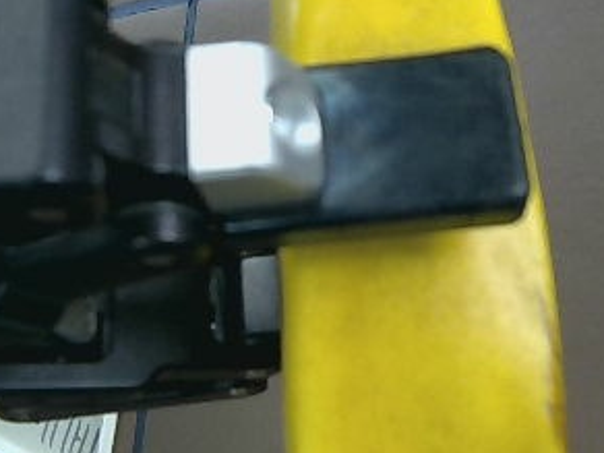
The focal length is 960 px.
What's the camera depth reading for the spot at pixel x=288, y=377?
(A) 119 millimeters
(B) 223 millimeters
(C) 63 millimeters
A
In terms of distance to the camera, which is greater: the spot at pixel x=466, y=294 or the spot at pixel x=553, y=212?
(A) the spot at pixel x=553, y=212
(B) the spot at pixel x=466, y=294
A
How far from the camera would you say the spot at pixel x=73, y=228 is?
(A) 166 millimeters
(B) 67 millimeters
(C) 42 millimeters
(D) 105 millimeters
D
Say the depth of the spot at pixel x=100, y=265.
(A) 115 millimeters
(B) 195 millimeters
A
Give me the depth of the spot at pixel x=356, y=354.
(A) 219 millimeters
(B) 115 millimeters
B
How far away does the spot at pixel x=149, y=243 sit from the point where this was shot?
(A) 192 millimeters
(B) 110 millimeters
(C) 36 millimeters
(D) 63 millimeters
B
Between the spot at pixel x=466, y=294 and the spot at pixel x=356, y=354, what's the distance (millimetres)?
15 millimeters
